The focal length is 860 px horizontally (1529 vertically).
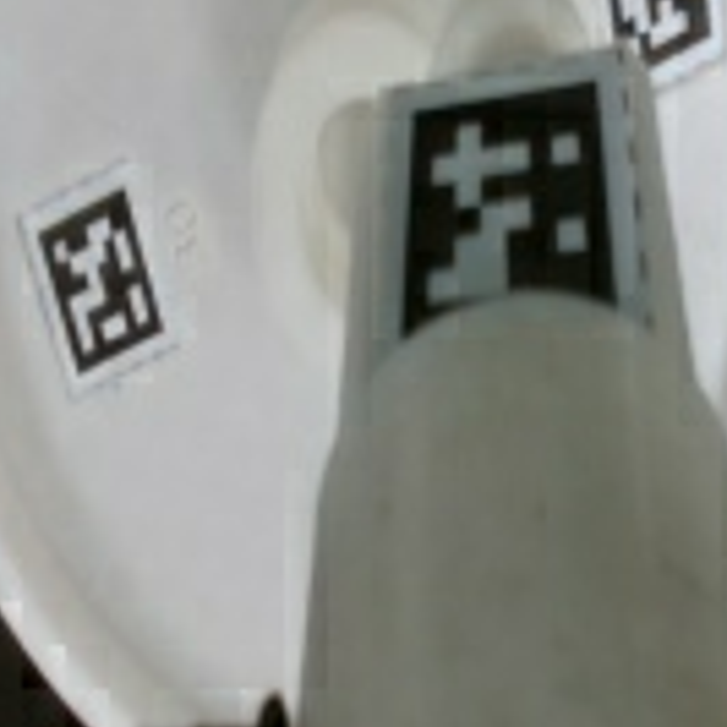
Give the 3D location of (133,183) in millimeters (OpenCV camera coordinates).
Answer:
(-49, -22, 195)

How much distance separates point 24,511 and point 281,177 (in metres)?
0.075

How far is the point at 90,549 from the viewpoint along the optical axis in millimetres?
216

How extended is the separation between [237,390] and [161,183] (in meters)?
0.032

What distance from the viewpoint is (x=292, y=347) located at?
7.91 inches

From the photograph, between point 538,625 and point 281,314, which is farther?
point 281,314

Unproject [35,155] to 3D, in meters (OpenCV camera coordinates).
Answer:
(-0.069, -0.025, 0.194)

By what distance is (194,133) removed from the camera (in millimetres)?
192

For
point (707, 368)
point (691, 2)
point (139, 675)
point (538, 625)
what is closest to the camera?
point (538, 625)

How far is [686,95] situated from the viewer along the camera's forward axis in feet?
0.599

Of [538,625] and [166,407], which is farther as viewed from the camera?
[166,407]

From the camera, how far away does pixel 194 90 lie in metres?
0.189

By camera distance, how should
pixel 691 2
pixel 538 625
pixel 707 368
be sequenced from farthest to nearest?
1. pixel 707 368
2. pixel 691 2
3. pixel 538 625

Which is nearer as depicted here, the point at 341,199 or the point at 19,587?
the point at 341,199

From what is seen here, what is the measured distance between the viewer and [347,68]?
179 mm

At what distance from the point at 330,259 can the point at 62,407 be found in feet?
0.218

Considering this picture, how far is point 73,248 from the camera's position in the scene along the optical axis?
0.654 ft

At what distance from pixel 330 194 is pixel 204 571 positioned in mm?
66

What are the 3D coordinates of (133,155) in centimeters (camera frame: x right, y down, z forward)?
(-4.9, -2.5, 19.3)

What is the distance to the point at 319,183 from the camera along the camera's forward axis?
0.186 metres

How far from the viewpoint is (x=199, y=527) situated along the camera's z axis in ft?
0.706

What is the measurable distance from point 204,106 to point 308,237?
0.027 metres
